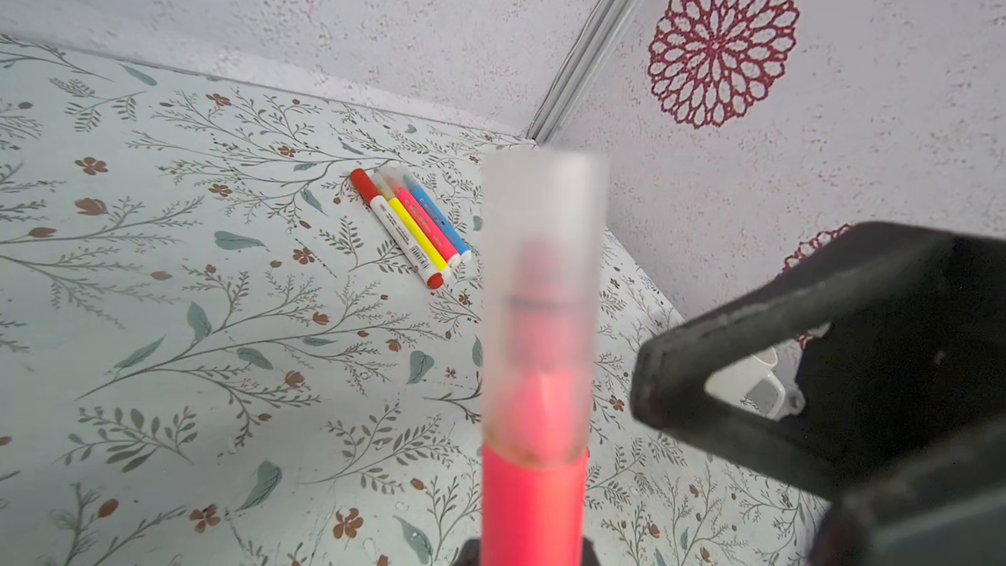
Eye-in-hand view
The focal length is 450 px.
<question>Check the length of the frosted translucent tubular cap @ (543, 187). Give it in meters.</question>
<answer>0.037 m, roughly.</answer>
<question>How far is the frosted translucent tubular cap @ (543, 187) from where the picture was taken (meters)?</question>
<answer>About 0.050 m.</answer>
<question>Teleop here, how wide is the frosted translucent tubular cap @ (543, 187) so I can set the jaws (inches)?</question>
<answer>Approximately 0.5 in.</answer>
